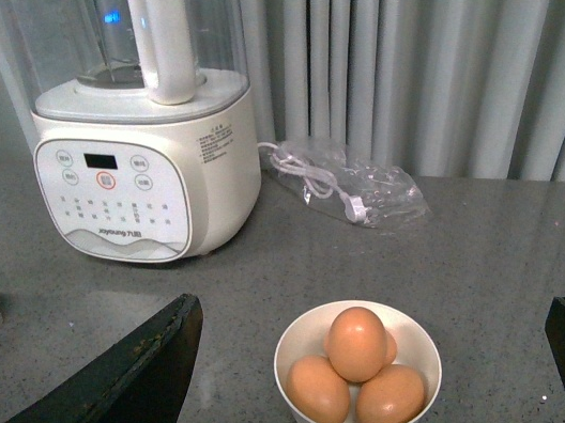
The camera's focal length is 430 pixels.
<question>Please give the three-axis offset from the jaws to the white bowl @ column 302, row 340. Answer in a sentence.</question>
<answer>For the tool tip to get to the white bowl, move it 32 mm to the left, 186 mm down and 165 mm forward.</answer>
